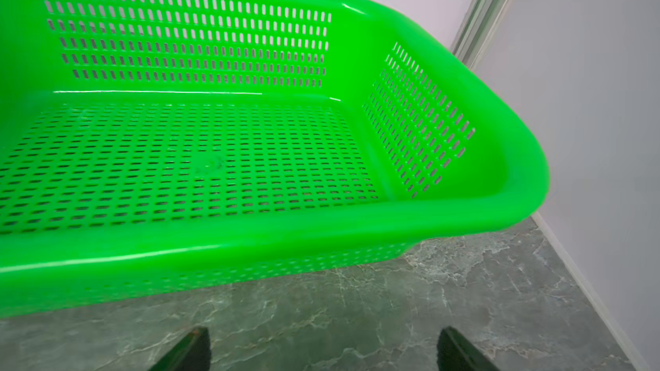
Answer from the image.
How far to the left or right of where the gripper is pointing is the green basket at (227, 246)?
left 3.0 centimeters
